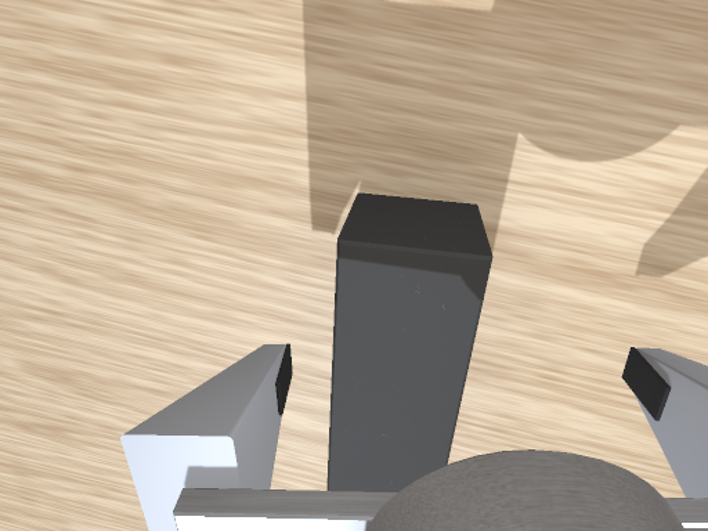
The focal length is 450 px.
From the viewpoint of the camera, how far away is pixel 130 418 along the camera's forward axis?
219mm

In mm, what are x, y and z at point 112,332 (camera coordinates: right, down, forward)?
(-104, 29, 195)

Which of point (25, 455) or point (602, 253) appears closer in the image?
point (602, 253)

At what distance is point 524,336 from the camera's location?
0.547 ft

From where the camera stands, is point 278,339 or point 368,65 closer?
point 368,65

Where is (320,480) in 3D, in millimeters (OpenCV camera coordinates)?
(-16, 104, 219)

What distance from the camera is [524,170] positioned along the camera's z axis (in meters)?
0.140

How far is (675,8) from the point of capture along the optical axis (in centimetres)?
11.7

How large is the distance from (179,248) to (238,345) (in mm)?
47

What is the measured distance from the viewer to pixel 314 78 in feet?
0.449

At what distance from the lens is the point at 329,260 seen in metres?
0.164

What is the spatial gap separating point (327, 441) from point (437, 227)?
126 millimetres

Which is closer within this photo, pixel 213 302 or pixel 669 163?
pixel 669 163

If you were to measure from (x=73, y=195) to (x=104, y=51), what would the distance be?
5.4 centimetres

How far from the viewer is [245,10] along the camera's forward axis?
0.430ft

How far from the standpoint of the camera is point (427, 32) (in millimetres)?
127

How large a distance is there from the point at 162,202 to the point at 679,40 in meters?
0.165
